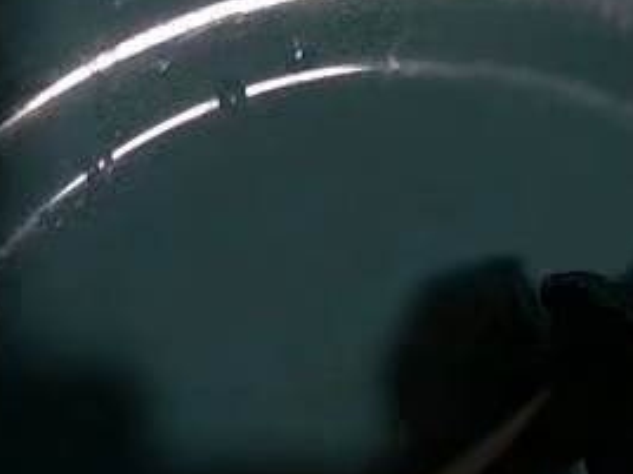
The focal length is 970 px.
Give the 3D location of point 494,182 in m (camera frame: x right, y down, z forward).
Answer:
(0.022, -0.007, 0.125)

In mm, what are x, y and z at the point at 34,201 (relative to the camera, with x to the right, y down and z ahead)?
(-35, -4, 116)

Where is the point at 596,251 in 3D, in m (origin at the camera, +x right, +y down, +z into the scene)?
(0.034, 0.001, 0.125)

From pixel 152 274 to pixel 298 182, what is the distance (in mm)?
21

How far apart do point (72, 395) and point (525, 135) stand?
0.07 metres

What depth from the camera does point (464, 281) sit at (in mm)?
121

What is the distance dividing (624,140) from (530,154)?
0.041 feet

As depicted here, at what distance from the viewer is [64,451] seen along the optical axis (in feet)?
0.36

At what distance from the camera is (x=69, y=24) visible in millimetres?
115

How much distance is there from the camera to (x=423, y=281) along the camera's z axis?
12.0 centimetres

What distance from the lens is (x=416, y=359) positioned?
0.12 metres

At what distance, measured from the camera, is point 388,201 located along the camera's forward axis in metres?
0.12

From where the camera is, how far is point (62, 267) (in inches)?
4.50

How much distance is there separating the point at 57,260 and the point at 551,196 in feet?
0.20

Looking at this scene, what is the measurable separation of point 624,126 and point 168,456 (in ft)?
0.23

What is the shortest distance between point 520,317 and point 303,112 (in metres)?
0.04

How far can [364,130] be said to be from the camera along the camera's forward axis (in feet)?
0.41

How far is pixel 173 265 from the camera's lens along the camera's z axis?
116 mm
